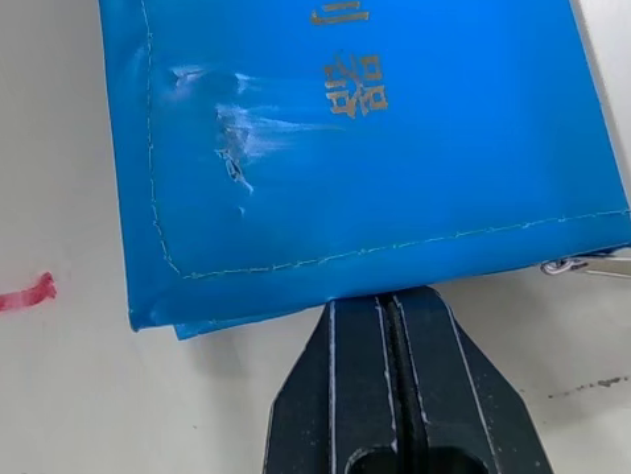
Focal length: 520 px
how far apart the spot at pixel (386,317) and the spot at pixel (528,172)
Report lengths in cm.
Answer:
4.0
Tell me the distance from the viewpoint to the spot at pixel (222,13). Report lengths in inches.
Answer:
3.8
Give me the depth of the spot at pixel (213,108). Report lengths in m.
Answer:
0.095
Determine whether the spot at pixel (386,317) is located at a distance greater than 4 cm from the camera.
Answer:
yes
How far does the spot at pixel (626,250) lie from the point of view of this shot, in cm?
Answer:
10.1
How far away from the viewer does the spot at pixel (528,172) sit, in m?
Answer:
0.094
